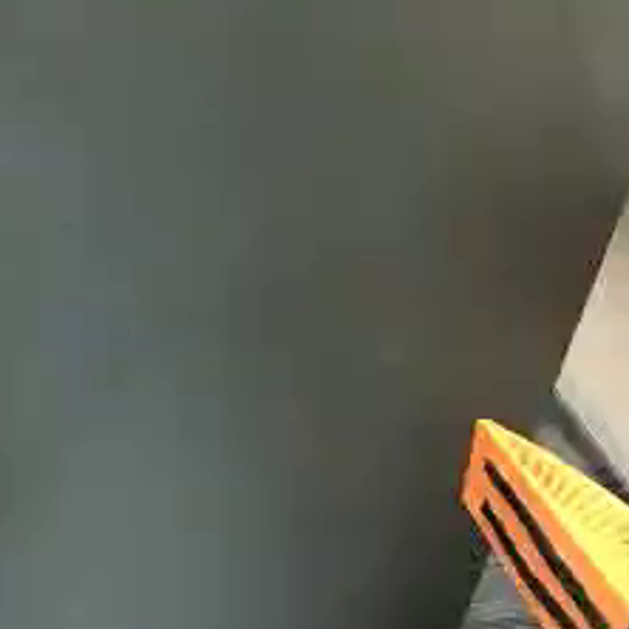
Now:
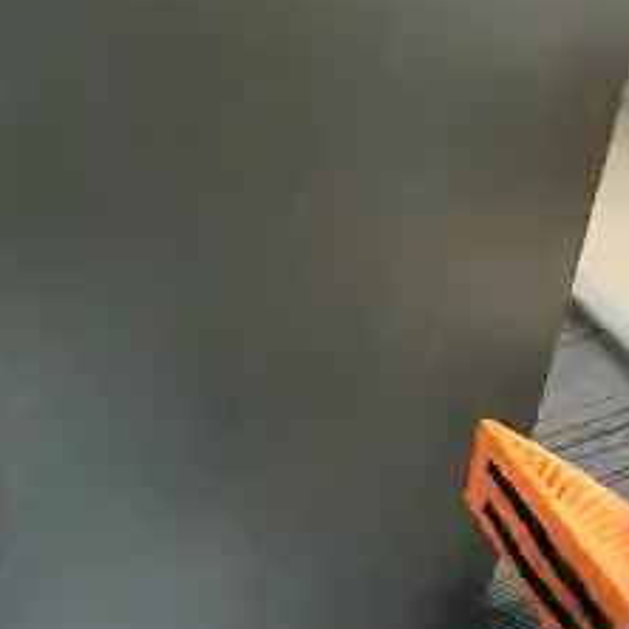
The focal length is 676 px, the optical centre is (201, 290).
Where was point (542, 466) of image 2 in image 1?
on the gripper
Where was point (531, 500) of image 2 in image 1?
on the gripper
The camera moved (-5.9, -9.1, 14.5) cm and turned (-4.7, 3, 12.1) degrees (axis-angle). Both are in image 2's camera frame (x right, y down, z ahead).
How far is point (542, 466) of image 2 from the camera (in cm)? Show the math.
In image 1: it moves with the camera, so can't triangulate
Depth by eye ≈ 15.3 cm
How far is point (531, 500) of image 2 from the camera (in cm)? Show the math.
In image 1: it moves with the camera, so can't triangulate
Depth by eye ≈ 14.6 cm
